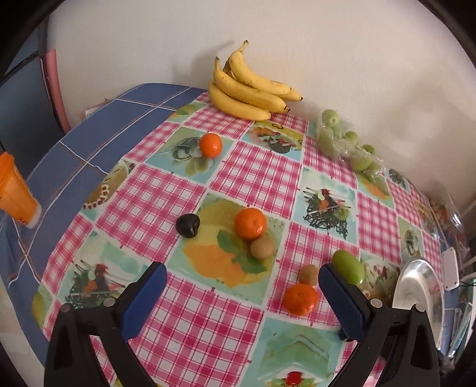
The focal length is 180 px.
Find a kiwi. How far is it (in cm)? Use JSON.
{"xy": [262, 246], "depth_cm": 19.7}
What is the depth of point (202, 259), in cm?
19.9
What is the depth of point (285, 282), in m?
0.198
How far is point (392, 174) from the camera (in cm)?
38.1
